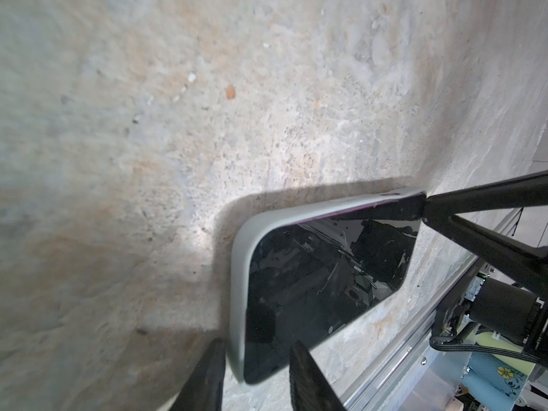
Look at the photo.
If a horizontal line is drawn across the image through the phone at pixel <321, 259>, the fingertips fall below it.
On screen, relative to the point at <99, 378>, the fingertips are higher.
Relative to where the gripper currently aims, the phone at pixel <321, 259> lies 2.9 centimeters right and 2.7 centimeters up.
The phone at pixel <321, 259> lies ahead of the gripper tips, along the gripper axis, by 2.2 centimeters.
